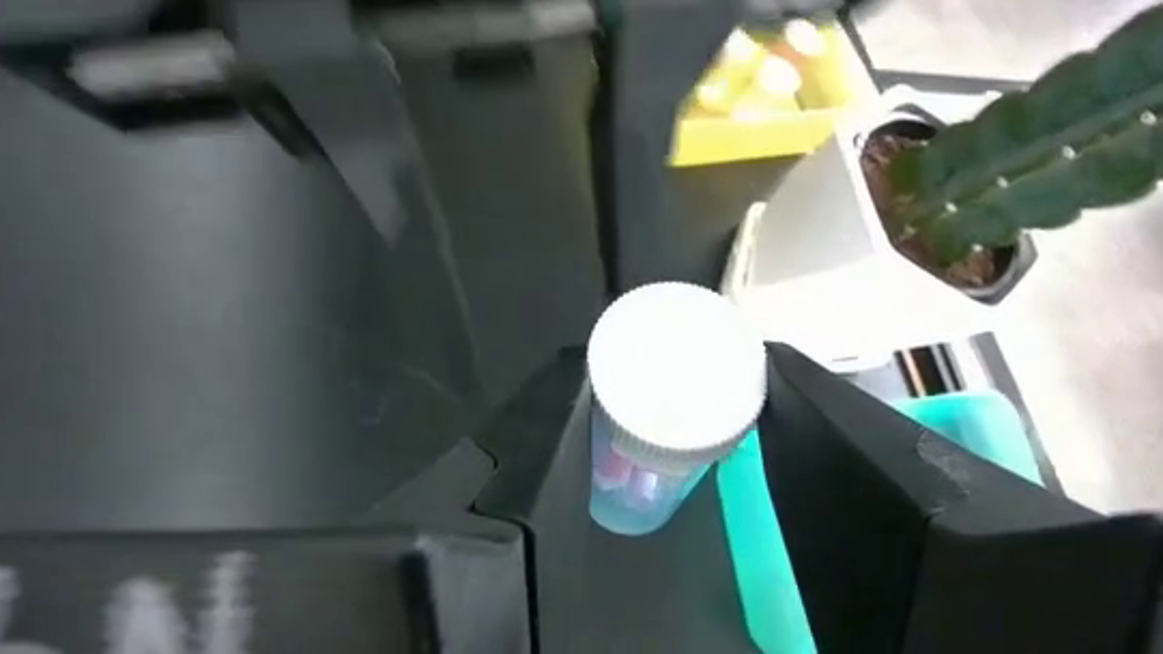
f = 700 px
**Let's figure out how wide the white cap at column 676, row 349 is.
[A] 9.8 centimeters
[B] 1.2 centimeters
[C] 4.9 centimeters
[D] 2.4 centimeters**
[D]

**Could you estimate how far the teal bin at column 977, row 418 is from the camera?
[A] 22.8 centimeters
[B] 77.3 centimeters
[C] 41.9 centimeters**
[C]

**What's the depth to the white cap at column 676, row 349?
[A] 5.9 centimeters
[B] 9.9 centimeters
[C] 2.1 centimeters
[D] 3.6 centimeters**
[B]

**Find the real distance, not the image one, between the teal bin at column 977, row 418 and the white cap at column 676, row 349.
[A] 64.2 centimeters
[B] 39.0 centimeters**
[B]

